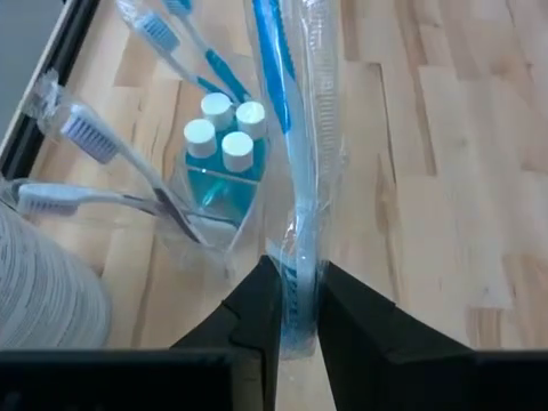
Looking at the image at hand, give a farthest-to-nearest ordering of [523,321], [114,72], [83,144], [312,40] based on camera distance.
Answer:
[114,72] > [523,321] > [83,144] > [312,40]

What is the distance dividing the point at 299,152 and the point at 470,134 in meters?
0.370

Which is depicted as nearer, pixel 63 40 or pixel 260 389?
pixel 260 389

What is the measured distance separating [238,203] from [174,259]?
3.01 inches

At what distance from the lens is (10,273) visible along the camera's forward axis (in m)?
0.169

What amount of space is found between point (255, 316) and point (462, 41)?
0.514m

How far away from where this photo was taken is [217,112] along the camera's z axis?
27.4 cm

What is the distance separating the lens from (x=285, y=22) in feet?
0.297

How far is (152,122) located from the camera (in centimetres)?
38.7

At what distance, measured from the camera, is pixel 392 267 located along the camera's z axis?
326mm

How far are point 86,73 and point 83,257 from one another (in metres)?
0.224

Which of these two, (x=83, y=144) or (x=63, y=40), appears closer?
(x=83, y=144)

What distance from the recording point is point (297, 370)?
11.19 inches

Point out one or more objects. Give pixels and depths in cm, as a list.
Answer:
- wrapped toothbrush [297, 171]: 9.6 cm

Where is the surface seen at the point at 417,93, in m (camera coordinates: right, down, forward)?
(0.162, -0.127, 0.422)

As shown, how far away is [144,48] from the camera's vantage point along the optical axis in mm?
437

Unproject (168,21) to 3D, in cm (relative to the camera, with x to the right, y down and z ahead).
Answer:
(-6.5, -11.4, 22.7)

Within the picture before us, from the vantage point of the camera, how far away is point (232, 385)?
36mm
